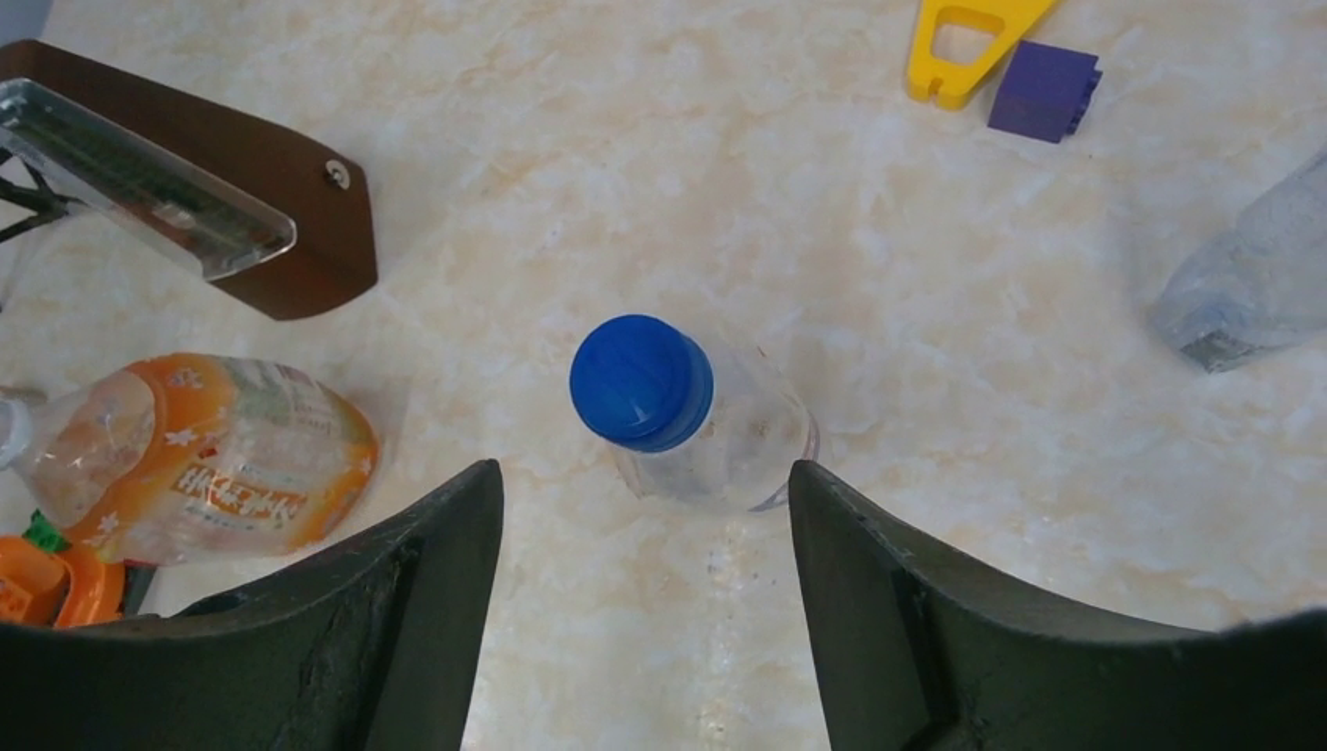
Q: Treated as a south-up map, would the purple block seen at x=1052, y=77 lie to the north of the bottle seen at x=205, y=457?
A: no
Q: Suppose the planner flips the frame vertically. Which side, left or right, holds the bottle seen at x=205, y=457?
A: left
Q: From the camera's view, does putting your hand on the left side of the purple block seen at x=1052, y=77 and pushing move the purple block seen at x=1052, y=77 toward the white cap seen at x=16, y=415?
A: no
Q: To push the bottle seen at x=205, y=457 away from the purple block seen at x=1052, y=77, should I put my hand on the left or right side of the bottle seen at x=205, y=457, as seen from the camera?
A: right
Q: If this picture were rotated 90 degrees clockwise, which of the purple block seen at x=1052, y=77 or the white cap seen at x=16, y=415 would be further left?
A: the white cap
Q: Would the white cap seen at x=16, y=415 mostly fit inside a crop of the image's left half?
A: yes
